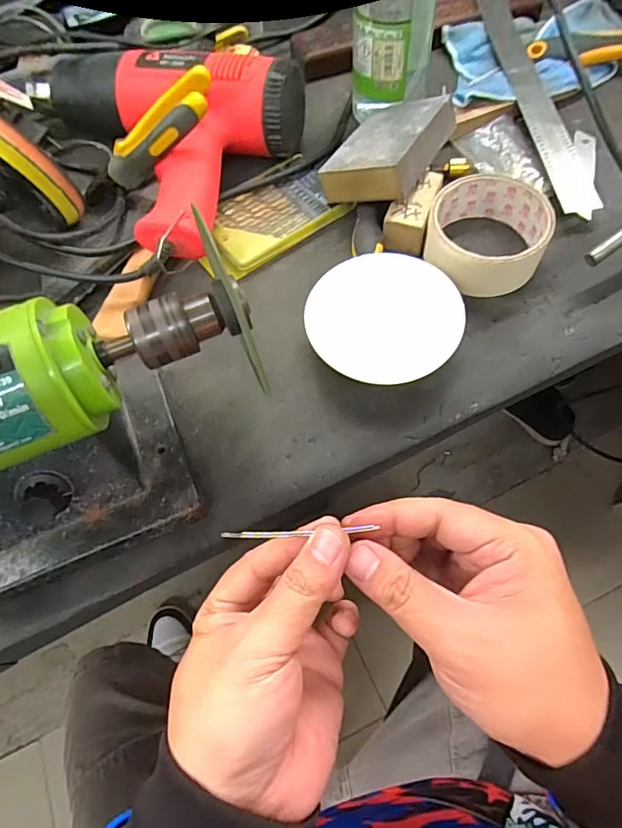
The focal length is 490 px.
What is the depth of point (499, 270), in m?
0.35
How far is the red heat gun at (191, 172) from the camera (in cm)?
40.6
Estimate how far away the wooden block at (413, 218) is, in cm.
38.4
